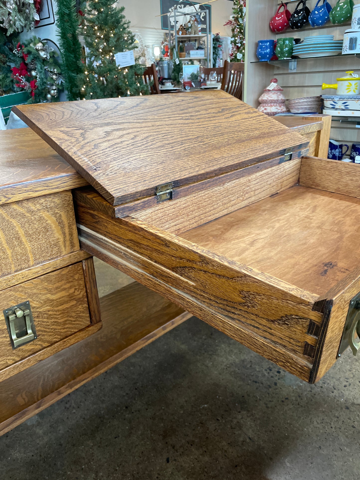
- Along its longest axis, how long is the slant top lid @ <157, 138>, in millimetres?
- 636mm
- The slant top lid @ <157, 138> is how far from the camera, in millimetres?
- 1087mm
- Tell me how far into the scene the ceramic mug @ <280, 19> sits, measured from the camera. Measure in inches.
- 82in
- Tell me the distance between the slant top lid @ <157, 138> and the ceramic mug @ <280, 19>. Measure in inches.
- 52in
